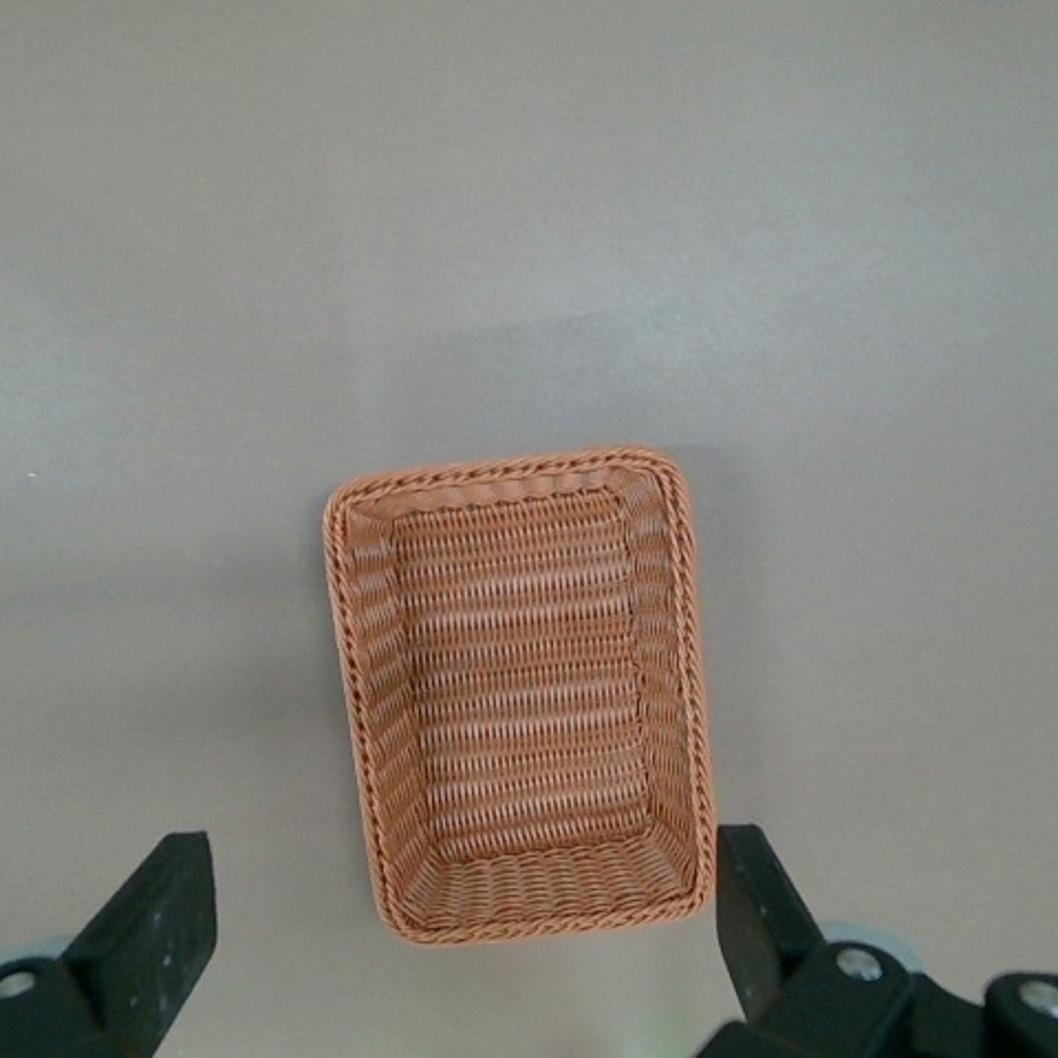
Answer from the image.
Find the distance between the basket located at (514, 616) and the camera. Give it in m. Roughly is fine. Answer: 0.63
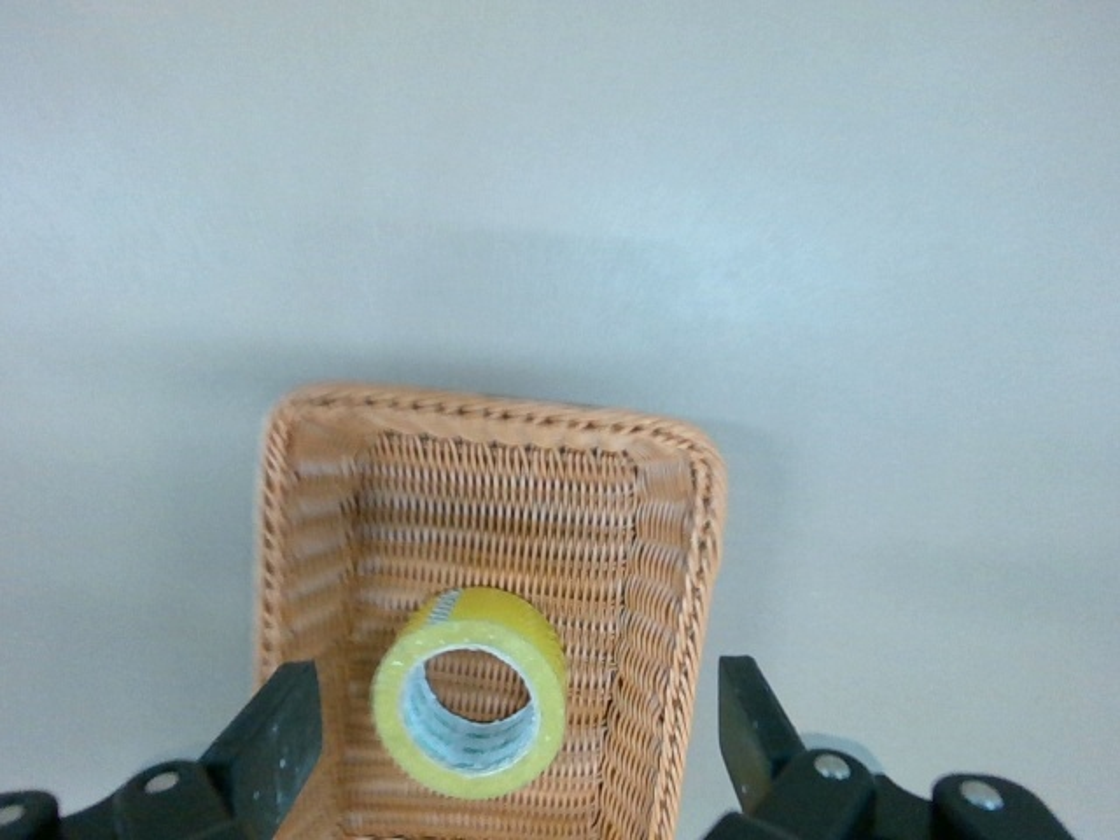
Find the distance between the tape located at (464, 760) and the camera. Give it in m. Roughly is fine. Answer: 0.40
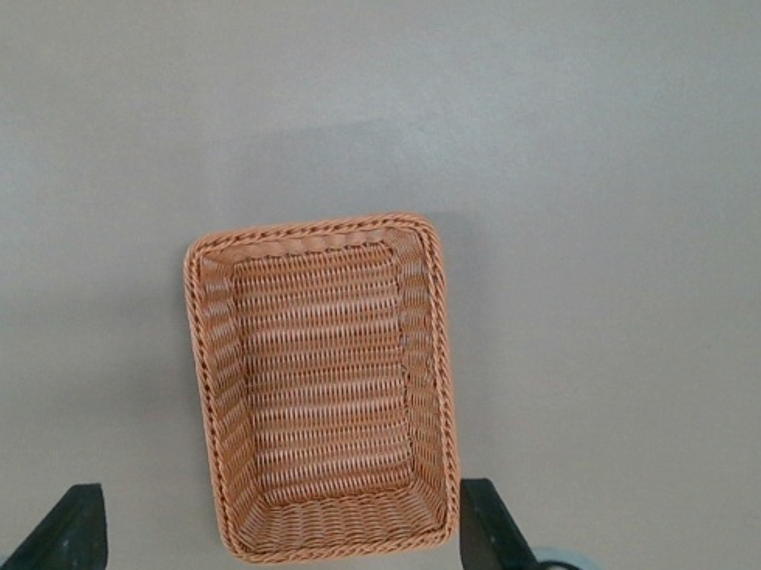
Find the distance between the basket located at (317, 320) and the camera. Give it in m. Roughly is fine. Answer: 0.63
